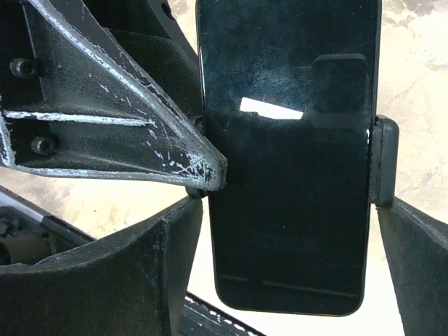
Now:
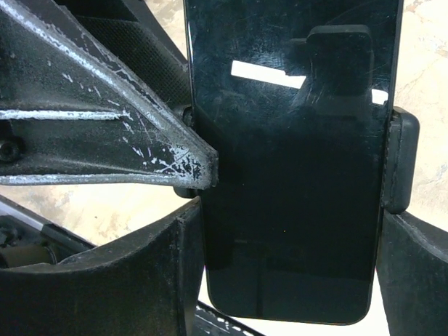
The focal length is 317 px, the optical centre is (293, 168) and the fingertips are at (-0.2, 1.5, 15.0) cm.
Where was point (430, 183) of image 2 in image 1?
[415, 190]
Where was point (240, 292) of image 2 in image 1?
[243, 284]
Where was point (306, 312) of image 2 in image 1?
[303, 304]
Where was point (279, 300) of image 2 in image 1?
[279, 292]
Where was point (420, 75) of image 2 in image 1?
[410, 87]
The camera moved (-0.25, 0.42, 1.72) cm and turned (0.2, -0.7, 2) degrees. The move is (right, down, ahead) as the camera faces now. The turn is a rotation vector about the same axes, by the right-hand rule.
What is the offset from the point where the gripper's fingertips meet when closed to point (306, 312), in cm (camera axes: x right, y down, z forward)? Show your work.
Match in image 1: (303, 304)
Lens distortion: small
Corrected for the turn = (303, 304) rotated by (-0.2, 0.7, -2) degrees = (312, 305)
Shift in y = 305 − 312 = -7 px, too small to triangulate
Estimated depth ≈ 13.4 cm
Right of the camera = (x − centre x) × depth ÷ focal length = (306 − 293) × 13.4 ÷ 317 = 0.5 cm
Down from the camera = (y − centre y) × depth ÷ focal length = (312 − 168) × 13.4 ÷ 317 = 6.1 cm
From the fingertips = (right, down, depth) − fingertips = (0.5, 6.1, 13.4) − (-0.2, 1.5, 15.0) = (0.7, 4.6, -1.6) cm
Between the fingers? maybe
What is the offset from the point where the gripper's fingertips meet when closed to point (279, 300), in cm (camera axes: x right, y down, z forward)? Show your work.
Match in image 1: (279, 292)
Lens distortion: small
Corrected for the turn = (279, 292) rotated by (-0.2, 0.7, -2) degrees = (287, 294)
Shift in x = 287 − 279 = 8 px, too small to triangulate
Estimated depth ≈ 13.2 cm
Right of the camera = (x − centre x) × depth ÷ focal length = (279 − 293) × 13.2 ÷ 317 = -0.6 cm
Down from the camera = (y − centre y) × depth ÷ focal length = (300 − 168) × 13.2 ÷ 317 = 5.5 cm
From the fingertips = (right, down, depth) − fingertips = (-0.6, 5.5, 13.2) − (-0.2, 1.5, 15.0) = (-0.4, 4.0, -1.8) cm
Between the fingers? maybe
